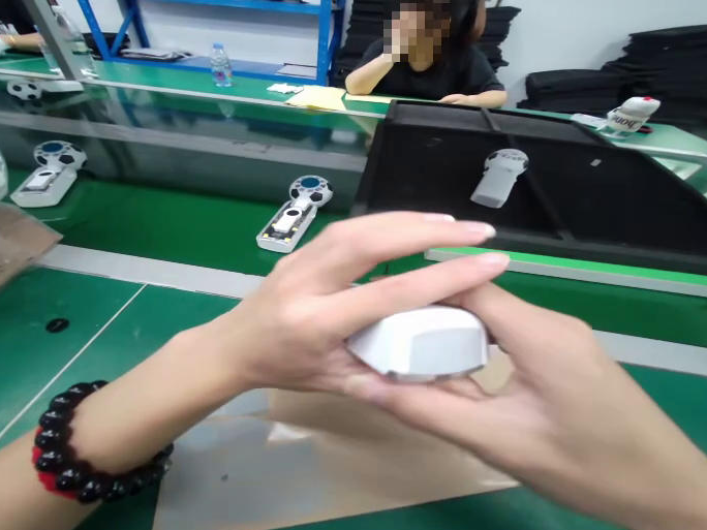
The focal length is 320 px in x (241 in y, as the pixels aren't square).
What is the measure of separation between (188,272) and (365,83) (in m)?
1.108

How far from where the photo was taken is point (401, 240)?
118 millimetres

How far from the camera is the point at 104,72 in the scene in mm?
2846

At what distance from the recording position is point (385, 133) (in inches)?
24.71

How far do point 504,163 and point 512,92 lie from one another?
9.694ft

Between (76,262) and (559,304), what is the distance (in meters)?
0.592

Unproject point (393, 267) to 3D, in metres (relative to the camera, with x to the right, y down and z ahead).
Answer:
(0.050, 0.002, 0.412)

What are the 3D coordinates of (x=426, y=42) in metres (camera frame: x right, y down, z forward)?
(0.232, -0.925, 0.899)

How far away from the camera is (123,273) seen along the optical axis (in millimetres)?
358

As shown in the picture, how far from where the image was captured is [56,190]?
1.428 ft

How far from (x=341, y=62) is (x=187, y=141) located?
8.293 ft

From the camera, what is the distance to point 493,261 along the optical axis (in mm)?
118

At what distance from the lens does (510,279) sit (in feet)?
1.343

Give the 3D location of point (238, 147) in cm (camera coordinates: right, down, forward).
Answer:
(-24.7, -33.3, 63.8)

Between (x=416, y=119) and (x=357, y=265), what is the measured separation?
2.684 feet

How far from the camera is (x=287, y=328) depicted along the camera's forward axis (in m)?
0.122

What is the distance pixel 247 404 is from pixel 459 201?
417 millimetres

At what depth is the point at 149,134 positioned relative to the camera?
0.618m
